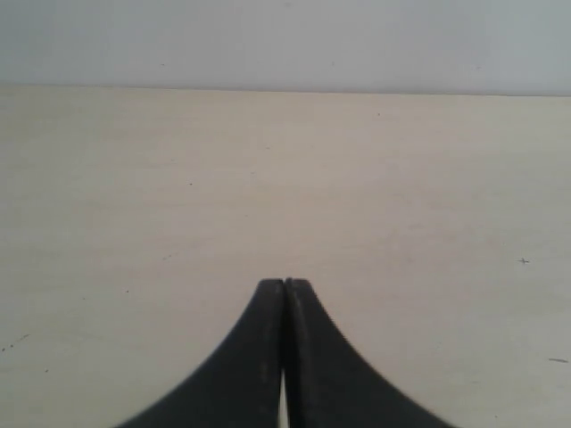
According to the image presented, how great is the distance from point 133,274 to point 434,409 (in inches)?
9.44

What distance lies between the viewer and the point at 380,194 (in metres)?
0.473

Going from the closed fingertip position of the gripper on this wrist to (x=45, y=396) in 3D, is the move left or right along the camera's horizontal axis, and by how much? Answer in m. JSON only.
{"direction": "left", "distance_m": 0.147}

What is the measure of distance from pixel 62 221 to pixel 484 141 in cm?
51.6

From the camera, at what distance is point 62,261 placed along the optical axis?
35.9 cm

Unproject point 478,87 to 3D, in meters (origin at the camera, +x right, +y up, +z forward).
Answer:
(0.325, 0.178, 0.739)

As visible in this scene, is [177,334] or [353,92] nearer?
[177,334]

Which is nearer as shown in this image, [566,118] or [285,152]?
[285,152]

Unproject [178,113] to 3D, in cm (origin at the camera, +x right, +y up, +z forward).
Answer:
(-14.0, 10.8, 58.9)

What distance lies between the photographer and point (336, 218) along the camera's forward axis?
0.433 meters

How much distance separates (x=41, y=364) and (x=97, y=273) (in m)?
0.081

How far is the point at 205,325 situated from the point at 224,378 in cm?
26.1

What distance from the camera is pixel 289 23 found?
2.061 ft

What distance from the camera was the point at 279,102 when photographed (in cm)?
64.8

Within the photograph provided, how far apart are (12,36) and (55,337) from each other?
1.517 ft

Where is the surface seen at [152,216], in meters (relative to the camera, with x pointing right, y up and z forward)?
(-0.124, -0.021, 0.414)

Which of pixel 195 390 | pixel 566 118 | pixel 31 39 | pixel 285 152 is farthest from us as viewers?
pixel 566 118

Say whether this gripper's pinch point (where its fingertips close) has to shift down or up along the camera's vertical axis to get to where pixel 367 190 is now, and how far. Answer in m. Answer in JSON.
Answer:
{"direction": "up", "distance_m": 0.036}

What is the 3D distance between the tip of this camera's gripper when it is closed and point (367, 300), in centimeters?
24.6

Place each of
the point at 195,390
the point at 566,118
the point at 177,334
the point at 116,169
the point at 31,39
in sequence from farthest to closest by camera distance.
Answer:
the point at 566,118
the point at 31,39
the point at 116,169
the point at 177,334
the point at 195,390

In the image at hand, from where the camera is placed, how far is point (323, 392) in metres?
0.068

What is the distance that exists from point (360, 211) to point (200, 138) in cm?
22.1

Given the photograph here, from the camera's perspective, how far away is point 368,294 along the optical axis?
0.356 meters

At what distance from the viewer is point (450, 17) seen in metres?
0.658

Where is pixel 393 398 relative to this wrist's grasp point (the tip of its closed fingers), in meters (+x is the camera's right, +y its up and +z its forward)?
(0.015, 0.001, -0.053)

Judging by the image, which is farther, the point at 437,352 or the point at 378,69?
the point at 378,69

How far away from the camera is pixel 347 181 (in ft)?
1.603
